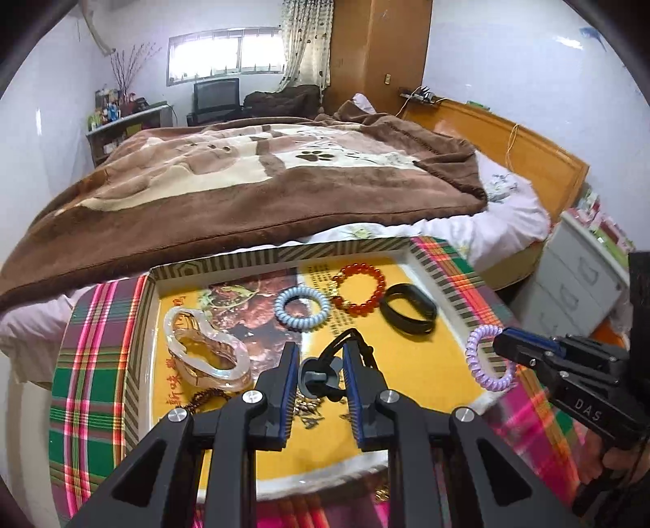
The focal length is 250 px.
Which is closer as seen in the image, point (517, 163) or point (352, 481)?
point (352, 481)

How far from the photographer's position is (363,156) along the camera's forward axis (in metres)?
0.893

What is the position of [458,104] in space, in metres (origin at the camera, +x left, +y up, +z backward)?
(-0.911, 1.205, -1.165)

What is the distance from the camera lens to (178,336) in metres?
0.203

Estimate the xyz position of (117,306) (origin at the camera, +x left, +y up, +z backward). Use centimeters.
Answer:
(24.9, -2.7, -22.8)

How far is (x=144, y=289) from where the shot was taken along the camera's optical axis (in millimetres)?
208

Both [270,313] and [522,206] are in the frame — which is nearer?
[270,313]

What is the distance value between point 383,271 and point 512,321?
0.201 metres

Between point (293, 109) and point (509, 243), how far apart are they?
1887mm

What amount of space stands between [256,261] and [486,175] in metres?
1.093

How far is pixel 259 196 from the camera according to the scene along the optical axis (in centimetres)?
51.5

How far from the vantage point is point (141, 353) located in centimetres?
17.8

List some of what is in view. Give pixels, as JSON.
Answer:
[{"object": "black cord bracelet", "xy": [330, 353]}]

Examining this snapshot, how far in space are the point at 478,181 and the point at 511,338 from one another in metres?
0.945

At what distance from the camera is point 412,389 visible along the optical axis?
7.82 inches

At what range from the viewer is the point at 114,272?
30.6cm

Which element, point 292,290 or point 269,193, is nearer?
point 292,290

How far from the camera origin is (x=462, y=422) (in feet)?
0.199
